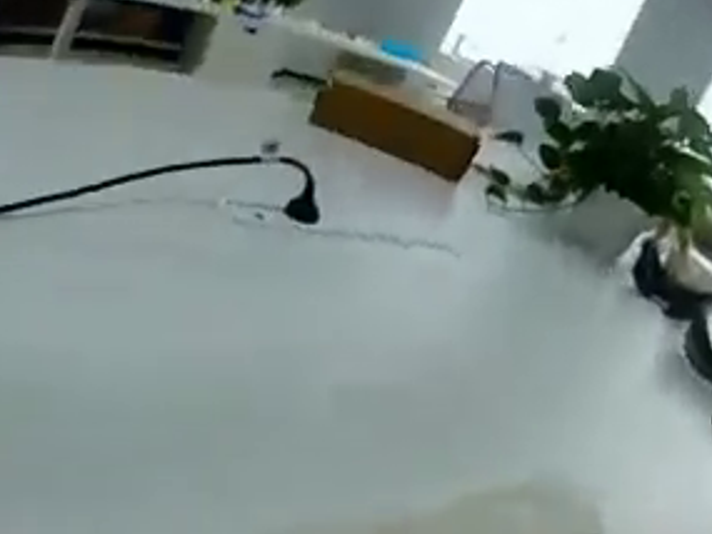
Of the brown box @ x=390, y=126 and the white table @ x=41, y=370, which is a longer way from the camera? Answer: The brown box.
Of pixel x=630, y=208 and pixel x=493, y=6, which is a longer way from the camera? Answer: Pixel x=493, y=6.
Of pixel x=610, y=360 and the potted plant @ x=638, y=155, which is a longer way from the camera? Answer: The potted plant @ x=638, y=155.
Of pixel x=168, y=520 and pixel x=236, y=338, which is a longer way from the camera? Answer: Pixel x=236, y=338.
Of pixel x=523, y=243 and pixel x=293, y=452, which is a longer way from the camera? Answer: Pixel x=523, y=243.
